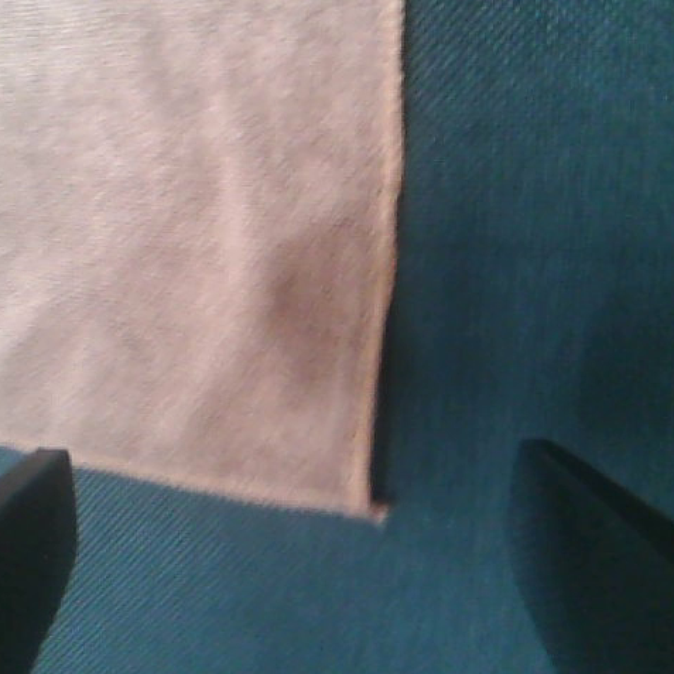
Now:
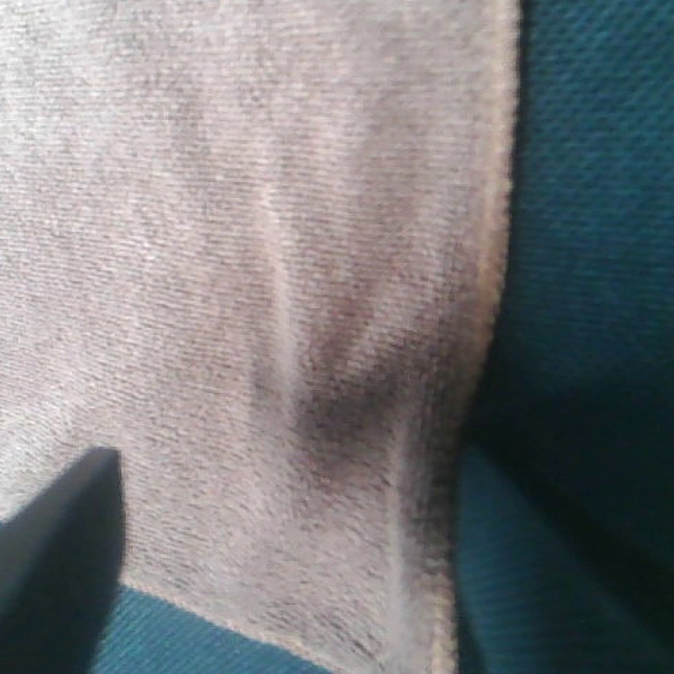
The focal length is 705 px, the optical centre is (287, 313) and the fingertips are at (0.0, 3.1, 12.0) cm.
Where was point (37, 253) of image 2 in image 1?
[4, 172]
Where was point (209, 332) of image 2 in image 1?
[164, 224]
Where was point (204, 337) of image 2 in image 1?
[158, 229]
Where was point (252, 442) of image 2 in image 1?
[199, 315]
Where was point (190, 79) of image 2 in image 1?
[154, 13]
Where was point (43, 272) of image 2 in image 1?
[9, 189]
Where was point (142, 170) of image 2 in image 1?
[108, 90]
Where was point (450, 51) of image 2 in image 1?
out of view
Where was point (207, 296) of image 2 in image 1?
[163, 191]
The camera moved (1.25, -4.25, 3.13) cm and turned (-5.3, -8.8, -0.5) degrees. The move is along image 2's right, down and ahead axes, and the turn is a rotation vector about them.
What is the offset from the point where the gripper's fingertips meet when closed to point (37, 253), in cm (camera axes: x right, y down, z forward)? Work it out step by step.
Match in image 1: (4, 172)
Lens distortion: small
Corrected for the turn = (4, 172) rotated by (5.3, 8.8, 0.5) degrees = (120, 109)
Parallax in y = 109 − 253 = -144 px
Pixels from centre = 109 − 313 = -204 px
Depth = (focal length × move down − pixels from centre × move ahead) / parallax = (705 × (-4.25) − (-204) × 3.13) / (-144) = (-2996.25 − (-638.52)) / (-144) = -2357.73 / (-144) = 16.4 cm
Right of the camera = (x − centre x) × depth / focal length = (37 − 287) × 16.4 / 705 = -5.8 cm
Down from the camera = (y − centre y) × depth / focal length = (253 − 313) × 16.4 / 705 = -1.4 cm
Offset = (right, down, depth) − fingertips = (-5.8, -1.4, 16.4) − (0.0, 3.1, 12.0) = (-5.8, -4.5, 4.4) cm
Would the fingertips close on that exact spot? no
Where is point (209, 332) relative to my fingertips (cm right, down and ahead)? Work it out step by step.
Match in image 1: (164, 224)
Lens distortion: small
Corrected for the turn = (164, 224) rotated by (5.3, 8.8, 0.5) degrees = (274, 158)
Parallax in y = 158 − 332 = -174 px
Pixels from centre = 158 − 313 = -155 px
Depth = (focal length × move down − pixels from centre × move ahead) / parallax = (705 × (-4.25) − (-155) × 3.13) / (-174) = (-2996.25 − (-485.15)) / (-174) = -2511.1 / (-174) = 14.4 cm
Right of the camera = (x − centre x) × depth / focal length = (209 − 287) × 14.4 / 705 = -1.6 cm
Down from the camera = (y − centre y) × depth / focal length = (332 − 313) × 14.4 / 705 = 0.4 cm
Offset = (right, down, depth) − fingertips = (-1.6, 0.4, 14.4) − (0.0, 3.1, 12.0) = (-1.6, -2.7, 2.4) cm
Would the fingertips close on that exact spot? no
